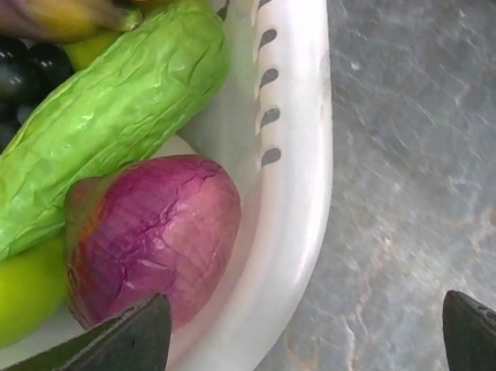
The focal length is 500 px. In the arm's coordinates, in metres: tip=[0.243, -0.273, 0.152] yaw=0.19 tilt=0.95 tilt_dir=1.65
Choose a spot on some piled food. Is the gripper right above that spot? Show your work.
Piled food: pixel (58, 59)
Where the gripper would land: (305, 303)
Gap right in the picture: about -0.094 m
Gap up in the picture: about 0.099 m
Picture right, in the arm's axes = (cos(yaw), sin(yaw)) = (cos(0.19), sin(0.19)) = (0.982, 0.189)
Picture up, in the arm's axes = (-sin(yaw), cos(yaw)) = (-0.189, 0.982)
Move = gap right * picture right + gap up * picture up = -0.094 * (0.982, 0.189) + 0.099 * (-0.189, 0.982) = (-0.111, 0.079) m
Target = tip + move = (0.243, -0.273) + (-0.111, 0.079) = (0.132, -0.194) m
Length of the move = sqrt((-0.111)^2 + 0.079^2) = 0.136 m
Lined up (within 0.02 m)? 0.136 >= 0.02, so no
